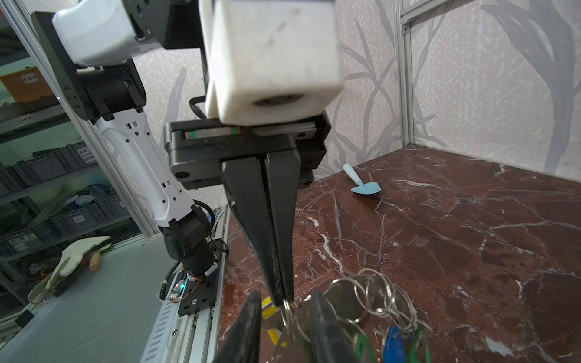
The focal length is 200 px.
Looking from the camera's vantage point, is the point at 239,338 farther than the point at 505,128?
No

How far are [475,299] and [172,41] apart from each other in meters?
0.436

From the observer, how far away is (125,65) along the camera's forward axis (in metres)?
0.309

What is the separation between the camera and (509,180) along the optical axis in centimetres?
44.5

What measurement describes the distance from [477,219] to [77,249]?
1087 mm

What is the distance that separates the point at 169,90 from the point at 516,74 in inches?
35.01

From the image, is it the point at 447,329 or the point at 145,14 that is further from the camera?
the point at 447,329

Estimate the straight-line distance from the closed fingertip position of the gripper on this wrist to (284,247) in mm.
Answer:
26

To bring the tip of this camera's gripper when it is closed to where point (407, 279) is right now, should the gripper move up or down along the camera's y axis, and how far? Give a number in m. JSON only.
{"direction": "down", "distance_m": 0.091}

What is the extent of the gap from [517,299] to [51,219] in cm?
265.7

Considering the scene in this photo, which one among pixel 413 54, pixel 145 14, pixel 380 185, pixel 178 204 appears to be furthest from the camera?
pixel 413 54

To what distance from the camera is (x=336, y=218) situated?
1.660ft

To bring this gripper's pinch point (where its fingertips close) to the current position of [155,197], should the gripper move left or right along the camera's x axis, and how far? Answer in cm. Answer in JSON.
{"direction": "left", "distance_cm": 22.2}

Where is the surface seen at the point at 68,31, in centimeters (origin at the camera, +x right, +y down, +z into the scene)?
(-24.6, -16.4, 23.5)

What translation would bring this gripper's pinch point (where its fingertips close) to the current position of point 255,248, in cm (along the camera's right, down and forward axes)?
(-1.4, -1.6, 2.0)

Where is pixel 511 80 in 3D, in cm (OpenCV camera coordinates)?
(52.4, -21.9, 46.7)

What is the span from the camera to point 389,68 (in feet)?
2.387

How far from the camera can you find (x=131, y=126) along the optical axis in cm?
32.9

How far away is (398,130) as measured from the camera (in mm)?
810

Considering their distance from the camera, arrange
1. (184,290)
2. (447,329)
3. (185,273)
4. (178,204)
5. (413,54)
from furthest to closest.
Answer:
1. (413,54)
2. (185,273)
3. (184,290)
4. (178,204)
5. (447,329)

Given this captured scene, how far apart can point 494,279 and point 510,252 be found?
63mm

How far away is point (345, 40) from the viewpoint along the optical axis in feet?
2.213

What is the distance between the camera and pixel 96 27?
21.0 centimetres

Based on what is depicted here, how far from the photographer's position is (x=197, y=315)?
381 mm

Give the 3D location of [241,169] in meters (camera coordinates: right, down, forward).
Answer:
(-0.022, -0.007, 0.112)

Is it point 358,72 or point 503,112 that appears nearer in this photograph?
point 503,112

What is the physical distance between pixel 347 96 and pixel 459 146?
14.89 inches
